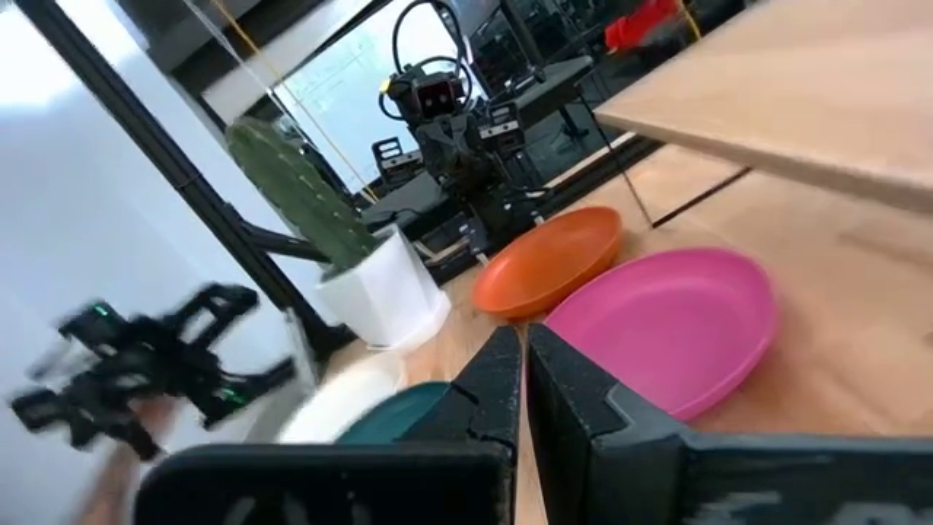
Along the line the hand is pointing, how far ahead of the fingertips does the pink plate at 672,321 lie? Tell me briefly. 24 cm from the fingertips.
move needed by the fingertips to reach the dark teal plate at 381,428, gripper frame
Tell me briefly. About 10 cm left, 26 cm down and 28 cm forward.
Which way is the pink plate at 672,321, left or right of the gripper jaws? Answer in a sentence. It's right for the pink plate at 672,321.
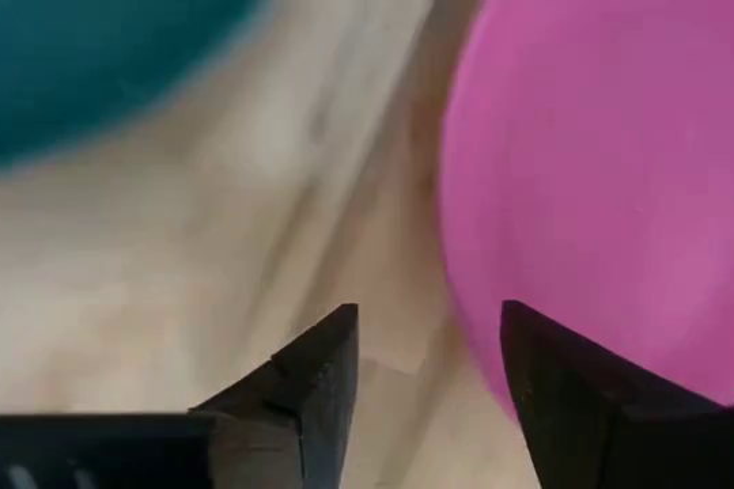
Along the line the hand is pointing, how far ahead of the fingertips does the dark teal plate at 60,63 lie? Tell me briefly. 1 cm from the fingertips.
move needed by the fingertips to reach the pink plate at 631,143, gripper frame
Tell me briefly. About 7 cm right, 4 cm up and 6 cm forward.
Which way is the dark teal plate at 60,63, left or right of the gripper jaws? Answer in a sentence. It's left for the dark teal plate at 60,63.
